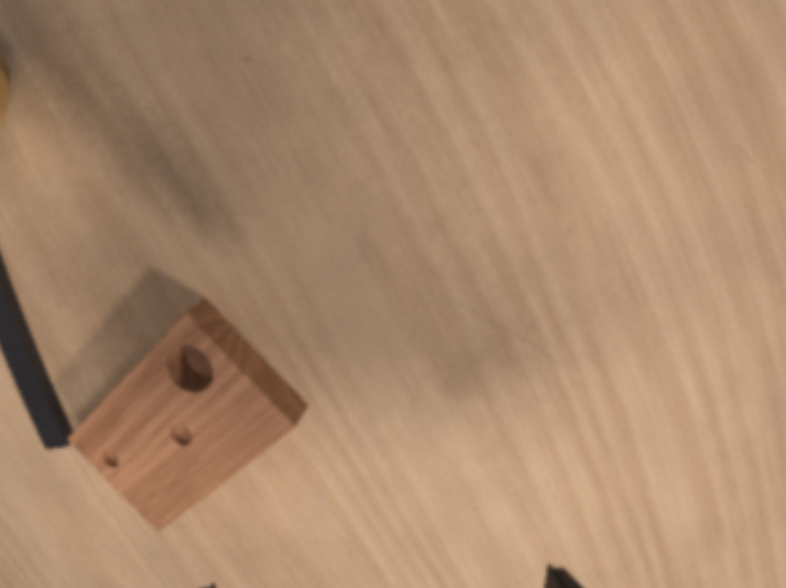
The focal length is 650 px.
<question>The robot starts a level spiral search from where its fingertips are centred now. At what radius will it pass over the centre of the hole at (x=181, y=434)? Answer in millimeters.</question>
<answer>84 millimetres</answer>
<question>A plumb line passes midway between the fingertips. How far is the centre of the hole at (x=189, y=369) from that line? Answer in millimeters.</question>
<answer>78 millimetres</answer>
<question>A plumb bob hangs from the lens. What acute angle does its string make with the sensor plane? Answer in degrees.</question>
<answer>70 deg</answer>
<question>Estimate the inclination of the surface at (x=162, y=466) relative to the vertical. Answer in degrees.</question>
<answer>90 deg</answer>
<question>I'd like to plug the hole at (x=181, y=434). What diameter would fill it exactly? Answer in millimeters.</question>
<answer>9 millimetres</answer>
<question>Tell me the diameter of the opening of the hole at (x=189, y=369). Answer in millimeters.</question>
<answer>17 millimetres</answer>
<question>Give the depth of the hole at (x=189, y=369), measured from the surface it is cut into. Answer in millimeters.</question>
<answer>14 millimetres</answer>
